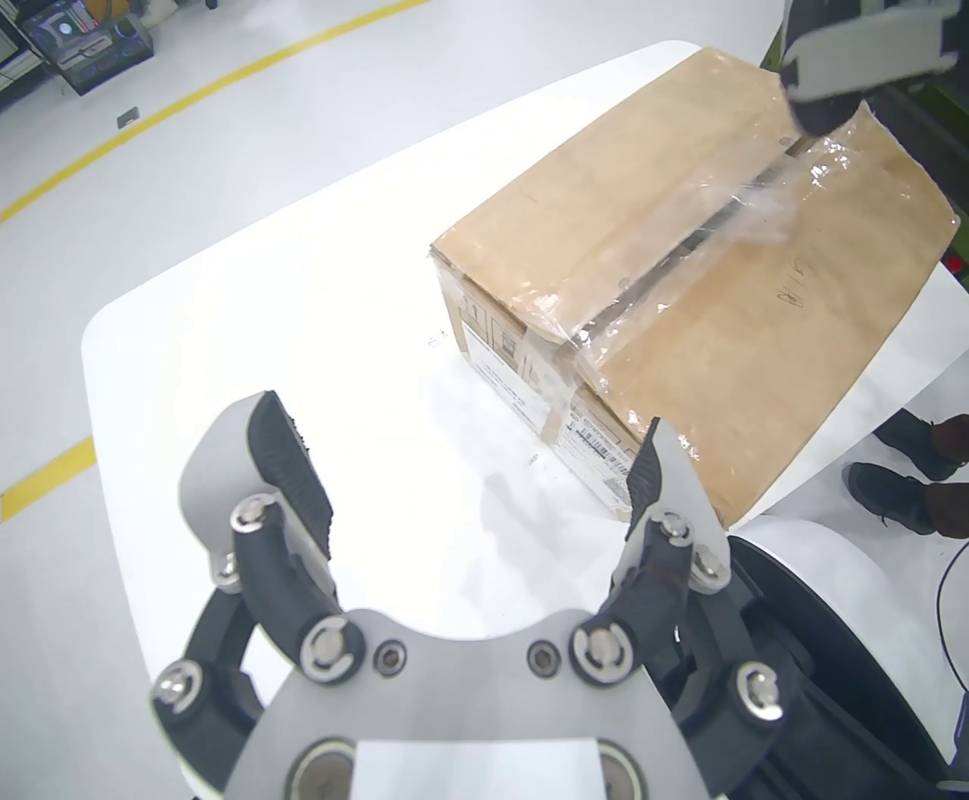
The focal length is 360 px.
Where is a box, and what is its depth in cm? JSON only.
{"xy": [698, 265], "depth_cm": 21.7}
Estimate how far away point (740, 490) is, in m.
0.177
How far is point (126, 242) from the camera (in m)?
1.309
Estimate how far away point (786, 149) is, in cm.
23.9
